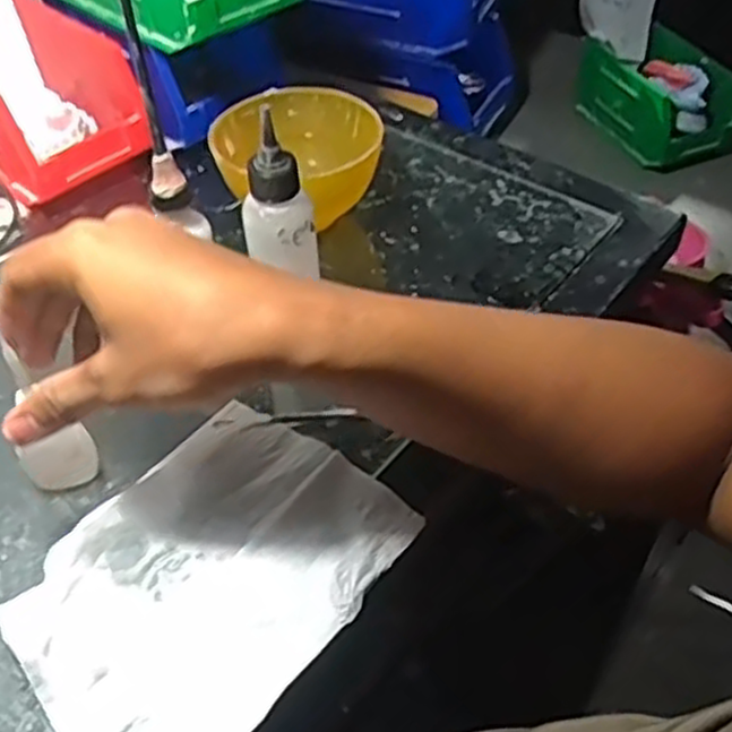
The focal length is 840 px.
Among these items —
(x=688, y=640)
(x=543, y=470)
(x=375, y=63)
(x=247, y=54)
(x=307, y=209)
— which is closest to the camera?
(x=543, y=470)

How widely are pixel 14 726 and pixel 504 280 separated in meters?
0.373

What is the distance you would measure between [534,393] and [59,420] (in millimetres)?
208

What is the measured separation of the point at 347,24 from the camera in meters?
0.846

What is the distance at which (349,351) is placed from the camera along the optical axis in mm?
339

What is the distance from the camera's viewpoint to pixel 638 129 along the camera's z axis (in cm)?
89.5

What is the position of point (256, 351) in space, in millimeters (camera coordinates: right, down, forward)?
(-43, -5, 334)

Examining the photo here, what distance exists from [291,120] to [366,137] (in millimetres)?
58

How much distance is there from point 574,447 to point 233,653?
0.183m

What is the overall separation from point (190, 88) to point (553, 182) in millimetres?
283

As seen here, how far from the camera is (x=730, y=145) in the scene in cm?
91.0

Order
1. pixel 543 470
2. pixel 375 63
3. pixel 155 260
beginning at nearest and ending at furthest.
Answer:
1. pixel 155 260
2. pixel 543 470
3. pixel 375 63

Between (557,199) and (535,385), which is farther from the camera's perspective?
(557,199)

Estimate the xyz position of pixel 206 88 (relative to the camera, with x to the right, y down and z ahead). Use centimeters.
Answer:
(-12.1, -21.0, 65.7)

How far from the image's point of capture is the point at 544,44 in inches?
45.12

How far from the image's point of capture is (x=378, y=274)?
1.828ft

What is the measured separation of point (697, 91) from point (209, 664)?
770 mm

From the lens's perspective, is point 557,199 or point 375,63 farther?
point 375,63

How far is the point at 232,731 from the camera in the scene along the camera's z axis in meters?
0.355

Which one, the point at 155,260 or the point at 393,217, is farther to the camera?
the point at 393,217

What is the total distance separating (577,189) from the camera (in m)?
0.610

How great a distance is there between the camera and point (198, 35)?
54.7 centimetres

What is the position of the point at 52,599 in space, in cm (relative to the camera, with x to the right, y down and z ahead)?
(-13.9, 10.3, 36.8)
